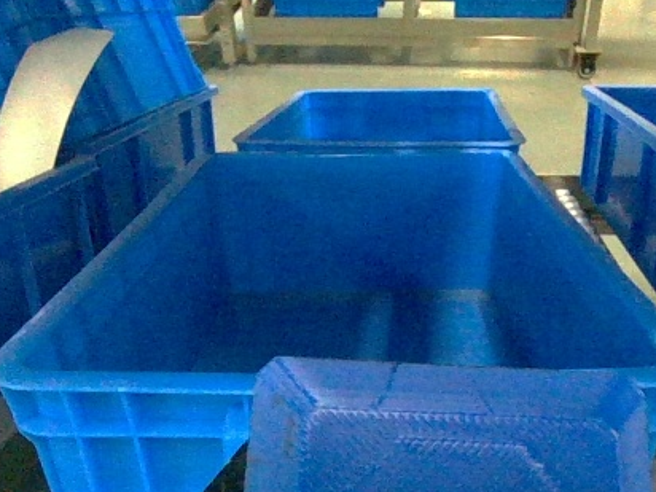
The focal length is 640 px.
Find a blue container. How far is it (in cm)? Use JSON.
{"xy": [226, 308], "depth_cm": 67.9}
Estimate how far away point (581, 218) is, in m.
0.99
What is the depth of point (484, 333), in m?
0.63
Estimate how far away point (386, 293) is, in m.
0.71
